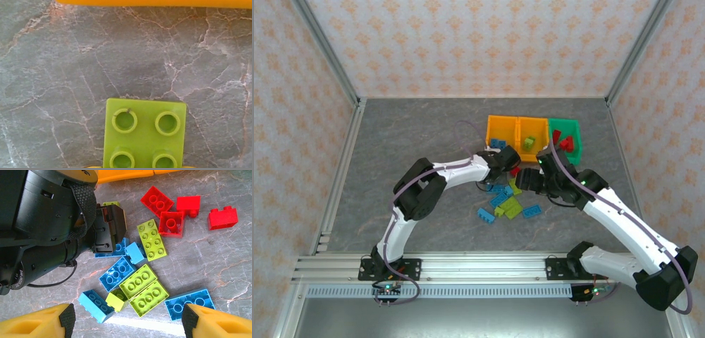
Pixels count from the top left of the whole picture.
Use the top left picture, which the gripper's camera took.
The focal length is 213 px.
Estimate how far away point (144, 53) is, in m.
0.092
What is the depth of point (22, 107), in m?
0.092
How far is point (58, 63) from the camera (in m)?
0.092
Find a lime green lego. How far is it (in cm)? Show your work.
Position in the image: (145, 164)
Edges: (103, 162), (182, 167)
Size in pixels = sqrt((182 - 103)^2 + (167 - 162)^2) = 79 px
True size: about 3.2 cm
Distance = focal length * true size / size in pixels = 213 * 3.2 / 79 = 8.6 cm
